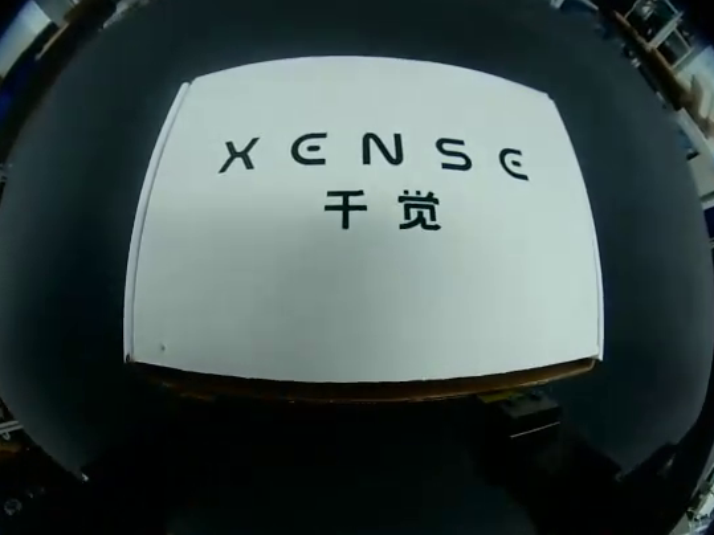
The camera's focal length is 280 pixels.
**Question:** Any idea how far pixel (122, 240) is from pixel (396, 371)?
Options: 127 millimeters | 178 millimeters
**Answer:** 178 millimeters

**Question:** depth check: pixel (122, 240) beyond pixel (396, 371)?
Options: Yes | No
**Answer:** Yes

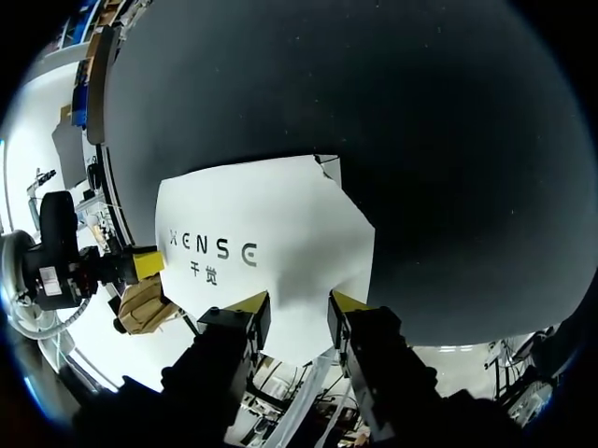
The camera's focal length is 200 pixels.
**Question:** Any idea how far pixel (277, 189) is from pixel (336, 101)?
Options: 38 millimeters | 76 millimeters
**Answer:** 76 millimeters

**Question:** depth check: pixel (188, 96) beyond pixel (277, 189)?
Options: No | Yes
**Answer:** Yes

